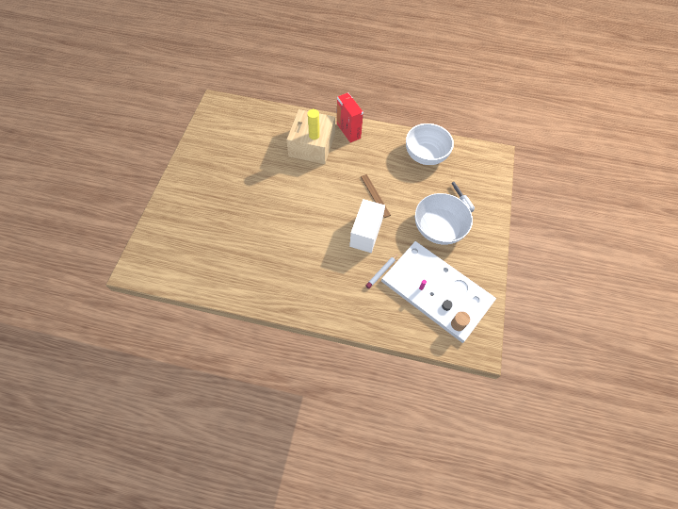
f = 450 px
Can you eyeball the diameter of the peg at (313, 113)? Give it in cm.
2.4
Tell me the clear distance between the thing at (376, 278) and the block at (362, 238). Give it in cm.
3.8
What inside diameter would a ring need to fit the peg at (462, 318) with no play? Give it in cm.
2.7
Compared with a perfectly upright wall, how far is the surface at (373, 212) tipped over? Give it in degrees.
90
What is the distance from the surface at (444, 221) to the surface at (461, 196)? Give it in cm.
7.1
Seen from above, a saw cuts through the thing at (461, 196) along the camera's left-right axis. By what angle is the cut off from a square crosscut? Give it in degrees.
25
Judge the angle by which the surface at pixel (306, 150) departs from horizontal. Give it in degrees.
90
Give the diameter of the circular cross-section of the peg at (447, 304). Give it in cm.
1.8
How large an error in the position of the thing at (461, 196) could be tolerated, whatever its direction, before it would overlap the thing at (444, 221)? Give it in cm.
1.7
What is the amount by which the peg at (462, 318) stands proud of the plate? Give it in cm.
3.2
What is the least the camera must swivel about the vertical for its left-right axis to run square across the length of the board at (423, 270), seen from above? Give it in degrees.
52
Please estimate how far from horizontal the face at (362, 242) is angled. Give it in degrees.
90
